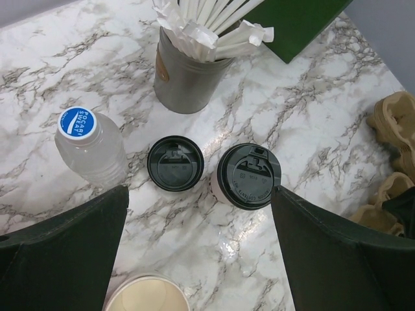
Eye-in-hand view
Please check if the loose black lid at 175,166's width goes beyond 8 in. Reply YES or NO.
NO

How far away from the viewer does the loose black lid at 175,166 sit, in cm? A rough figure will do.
42 cm

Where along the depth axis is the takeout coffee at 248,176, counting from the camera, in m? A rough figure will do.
0.33 m

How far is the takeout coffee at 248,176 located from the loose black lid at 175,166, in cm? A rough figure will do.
14 cm

